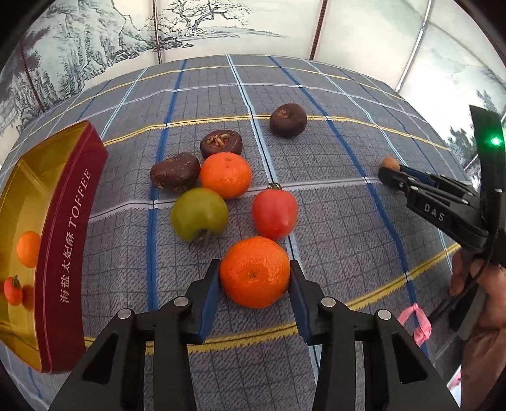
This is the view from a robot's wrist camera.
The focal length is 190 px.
Please work out how wide the tomato at pixel (x=274, y=210) is. [inches] Number only.
1.3
Could you work out the distance between the tomato at pixel (x=274, y=210) and the green fruit at pixel (x=199, y=214)? [inches] Number only.
1.8
How much distance separates the camera from the tomato at pixel (x=274, y=210)? [inches] Number only.
4.8
